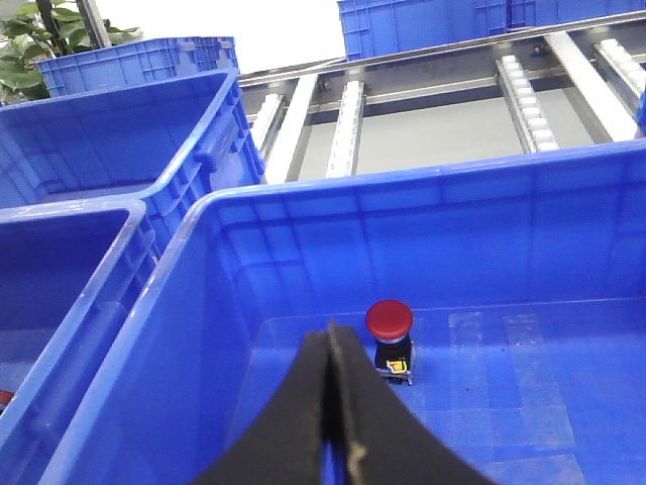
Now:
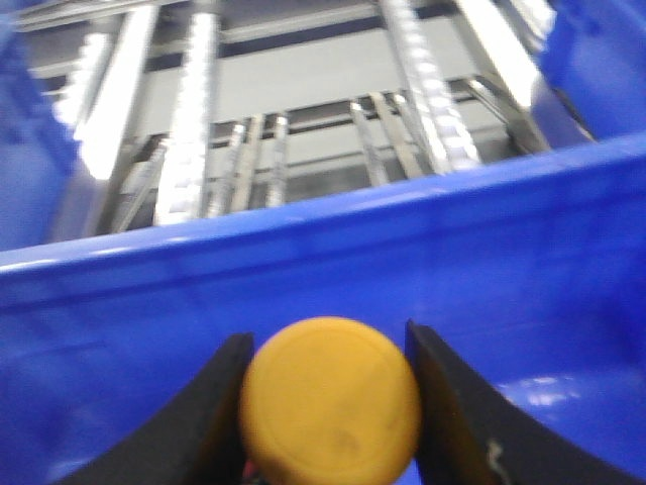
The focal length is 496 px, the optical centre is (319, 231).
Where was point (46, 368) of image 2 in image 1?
[257, 277]
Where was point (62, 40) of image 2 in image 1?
[248, 98]
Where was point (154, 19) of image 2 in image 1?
[313, 84]
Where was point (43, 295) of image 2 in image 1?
[276, 215]
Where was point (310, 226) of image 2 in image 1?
[449, 180]
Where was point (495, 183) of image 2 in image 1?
[578, 158]
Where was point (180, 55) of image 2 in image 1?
[334, 112]
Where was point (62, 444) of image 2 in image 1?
[254, 338]
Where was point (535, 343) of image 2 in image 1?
[616, 307]
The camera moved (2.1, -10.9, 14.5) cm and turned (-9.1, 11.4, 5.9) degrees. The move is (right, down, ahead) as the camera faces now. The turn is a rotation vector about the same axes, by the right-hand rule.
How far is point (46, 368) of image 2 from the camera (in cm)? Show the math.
Match in image 1: (257, 277)
Lens distortion: small
Corrected for the turn = (257, 277) rotated by (9.1, -11.4, -5.9) degrees = (154, 210)
Parallax in y = 210 − 368 = -158 px
Pixels from centre = 210 − 231 = -21 px
Depth = (focal length × move down − pixels from centre × move ahead) / parallax = (496 × (-10.9) − (-21) × 14.5) / (-158) = (-5406.4 − (-304.5)) / (-158) = -5101.9 / (-158) = 32.3 cm
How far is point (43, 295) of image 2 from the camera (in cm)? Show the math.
Match in image 1: (276, 215)
Lens distortion: small
Corrected for the turn = (276, 215) rotated by (9.1, -11.4, -5.9) degrees = (166, 143)
Parallax in y = 143 − 295 = -152 px
Pixels from centre = 143 − 231 = -88 px
Depth = (focal length × move down − pixels from centre × move ahead) / parallax = (496 × (-10.9) − (-88) × 14.5) / (-152) = (-5406.4 − (-1276)) / (-152) = -4130.4 / (-152) = 27.2 cm
